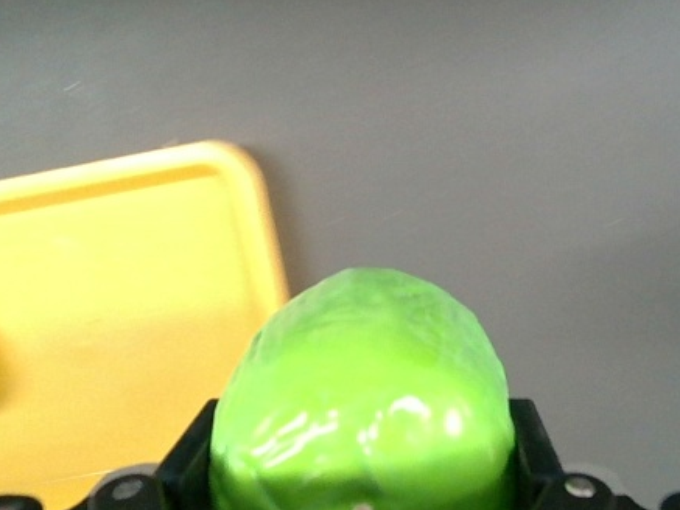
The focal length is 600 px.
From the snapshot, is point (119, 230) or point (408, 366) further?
point (119, 230)

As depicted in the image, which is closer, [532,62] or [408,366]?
[408,366]

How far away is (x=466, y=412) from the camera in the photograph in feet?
0.398

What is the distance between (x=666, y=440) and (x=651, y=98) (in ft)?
0.888

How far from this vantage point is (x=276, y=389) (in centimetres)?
12.8

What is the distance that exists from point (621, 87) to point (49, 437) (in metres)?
0.516

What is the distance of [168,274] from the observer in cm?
47.0

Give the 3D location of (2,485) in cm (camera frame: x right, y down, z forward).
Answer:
(-26.9, 18.4, 51.8)

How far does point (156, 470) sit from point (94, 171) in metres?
0.343

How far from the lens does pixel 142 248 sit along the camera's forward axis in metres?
0.467

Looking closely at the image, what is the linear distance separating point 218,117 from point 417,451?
1.210 feet

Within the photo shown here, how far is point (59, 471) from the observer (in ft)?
1.677

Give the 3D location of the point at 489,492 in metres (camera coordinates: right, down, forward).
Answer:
(0.030, 0.048, 0.121)

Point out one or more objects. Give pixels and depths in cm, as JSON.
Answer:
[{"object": "apple", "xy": [363, 436], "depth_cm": 11.9}]

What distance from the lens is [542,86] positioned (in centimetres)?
41.8

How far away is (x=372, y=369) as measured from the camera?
0.410ft

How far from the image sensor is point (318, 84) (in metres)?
0.433

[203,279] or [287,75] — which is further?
[203,279]
